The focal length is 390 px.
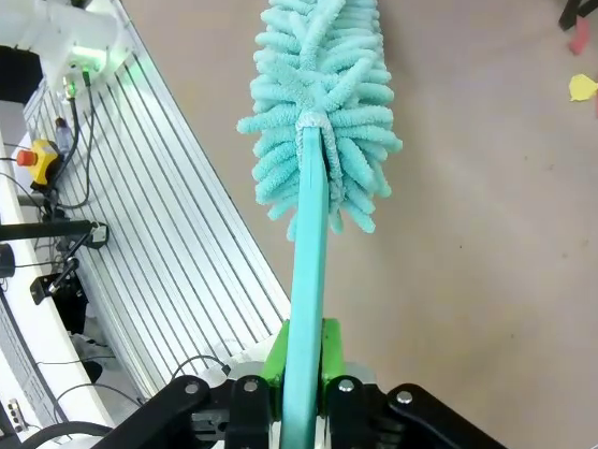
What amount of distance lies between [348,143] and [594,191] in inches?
10.40

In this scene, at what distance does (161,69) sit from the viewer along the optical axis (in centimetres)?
48.6

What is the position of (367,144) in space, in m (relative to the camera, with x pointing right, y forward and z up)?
(0.030, 0.164, 0.034)

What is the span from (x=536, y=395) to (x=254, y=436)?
351mm

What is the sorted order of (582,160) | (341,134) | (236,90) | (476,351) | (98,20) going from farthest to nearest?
1. (98,20)
2. (236,90)
3. (476,351)
4. (582,160)
5. (341,134)

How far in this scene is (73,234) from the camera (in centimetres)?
60.6

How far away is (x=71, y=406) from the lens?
26.34 inches

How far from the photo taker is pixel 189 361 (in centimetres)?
66.1

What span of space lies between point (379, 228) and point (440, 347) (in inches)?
5.17

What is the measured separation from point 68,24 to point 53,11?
0.137ft

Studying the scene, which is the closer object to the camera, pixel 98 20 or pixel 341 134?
pixel 341 134

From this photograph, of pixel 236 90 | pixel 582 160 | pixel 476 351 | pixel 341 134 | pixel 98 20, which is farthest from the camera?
pixel 98 20

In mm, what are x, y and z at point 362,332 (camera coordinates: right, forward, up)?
(66, 389, -110)

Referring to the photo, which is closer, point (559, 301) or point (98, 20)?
point (559, 301)

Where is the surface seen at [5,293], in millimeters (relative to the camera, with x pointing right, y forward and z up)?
(-721, 768, -171)

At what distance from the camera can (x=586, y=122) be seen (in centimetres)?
26.9

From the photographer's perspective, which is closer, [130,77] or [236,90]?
[236,90]

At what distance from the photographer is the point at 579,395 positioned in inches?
11.16

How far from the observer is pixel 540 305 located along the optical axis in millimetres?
303

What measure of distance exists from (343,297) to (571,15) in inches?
14.09

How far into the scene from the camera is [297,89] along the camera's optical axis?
154 mm

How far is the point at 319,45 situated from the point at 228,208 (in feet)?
1.463

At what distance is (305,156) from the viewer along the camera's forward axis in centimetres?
14.3
